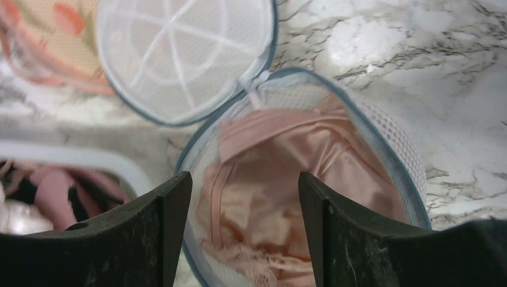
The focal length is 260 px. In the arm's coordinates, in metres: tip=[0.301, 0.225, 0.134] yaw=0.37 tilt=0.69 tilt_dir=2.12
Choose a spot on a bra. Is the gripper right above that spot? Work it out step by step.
Bra: at (281, 173)
Going straight down, the gripper lands at: (250, 164)
Gap right in the picture ≈ 0.020 m
Gap up in the picture ≈ -0.006 m
Picture right, in the arm's axes = (cos(yaw), sin(yaw)) = (cos(0.37), sin(0.37)) = (0.932, 0.362)
Picture up, in the arm's axes = (-sin(yaw), cos(yaw)) = (-0.362, 0.932)
Move = gap right × picture right + gap up × picture up = 0.020 × (0.932, 0.362) + (-0.006) × (-0.362, 0.932) = (0.021, 0.002) m
New position = tip + move = (0.301, 0.225) + (0.021, 0.002) = (0.322, 0.227) m
Distance to move = √(0.021² + 0.002²) = 0.021 m
Lined up (within 0.02 m)? 0.021 ≥ 0.02, so no
